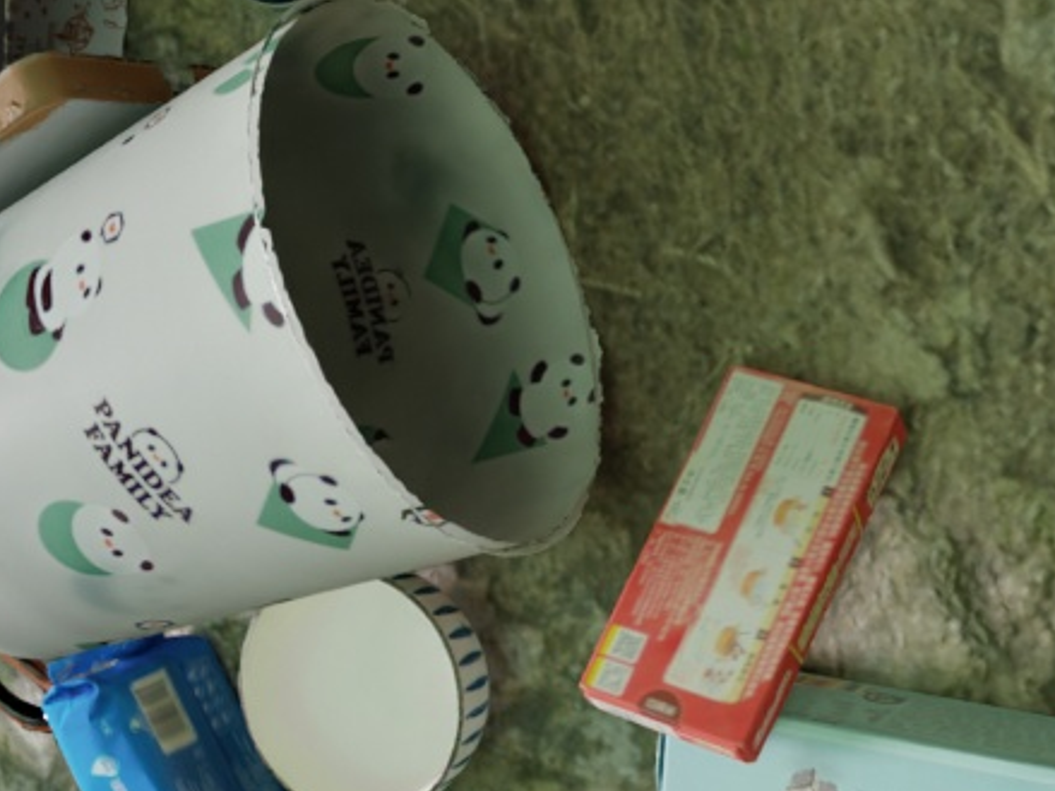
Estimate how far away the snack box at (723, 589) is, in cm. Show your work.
Endpoints: (823, 387), (663, 731)
True size ≈ 15.2 cm
Size in the image = sqrt((823 - 663)^2 + (731 - 387)^2) = 379 px
Focal length ≈ 2210 px
Depth = focal length * true size / size in the image = 2210 * 15.2 / 379 = 88.6 cm
